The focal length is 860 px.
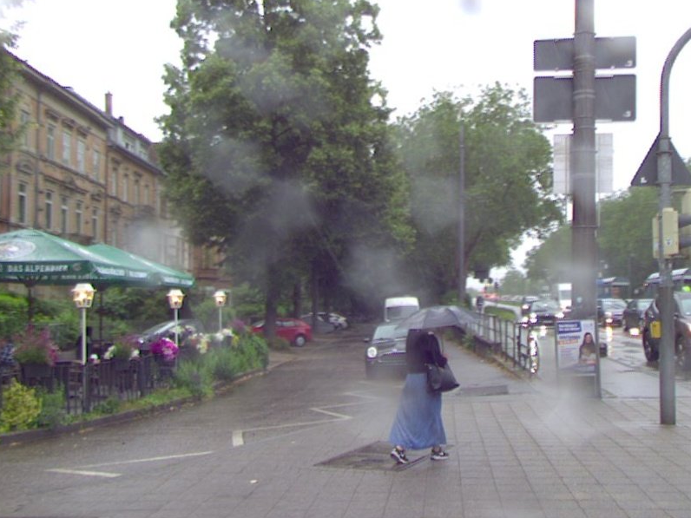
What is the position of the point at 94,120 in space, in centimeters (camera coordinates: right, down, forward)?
(-1513, -803, 5272)

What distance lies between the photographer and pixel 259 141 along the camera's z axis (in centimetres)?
3408

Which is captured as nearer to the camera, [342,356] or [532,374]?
[532,374]

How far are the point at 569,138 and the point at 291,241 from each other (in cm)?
2692

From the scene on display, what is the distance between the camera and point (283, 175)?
37.2 metres

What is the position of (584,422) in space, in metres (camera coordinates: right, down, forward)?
(3.12, 2.06, 11.10)

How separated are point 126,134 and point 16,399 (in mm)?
49630

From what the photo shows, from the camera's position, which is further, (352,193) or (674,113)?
(352,193)

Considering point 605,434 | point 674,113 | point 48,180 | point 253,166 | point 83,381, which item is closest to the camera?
point 605,434

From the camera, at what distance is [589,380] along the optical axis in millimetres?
14052

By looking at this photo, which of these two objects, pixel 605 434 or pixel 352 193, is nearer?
pixel 605 434

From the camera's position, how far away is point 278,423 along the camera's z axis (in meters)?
12.7

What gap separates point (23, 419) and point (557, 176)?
9.45 meters

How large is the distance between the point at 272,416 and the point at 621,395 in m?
5.72

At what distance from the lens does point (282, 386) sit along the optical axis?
19.9 meters

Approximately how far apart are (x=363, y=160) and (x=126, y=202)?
27013 millimetres

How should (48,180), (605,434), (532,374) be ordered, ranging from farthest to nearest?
(48,180)
(532,374)
(605,434)

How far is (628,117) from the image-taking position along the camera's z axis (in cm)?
1461

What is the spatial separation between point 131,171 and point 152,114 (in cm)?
2295

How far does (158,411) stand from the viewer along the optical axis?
1572 cm

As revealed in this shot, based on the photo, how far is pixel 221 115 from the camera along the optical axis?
33833 millimetres

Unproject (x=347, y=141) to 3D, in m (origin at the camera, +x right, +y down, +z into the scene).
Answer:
(0.12, -4.54, 35.05)

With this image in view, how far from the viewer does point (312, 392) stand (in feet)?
58.4
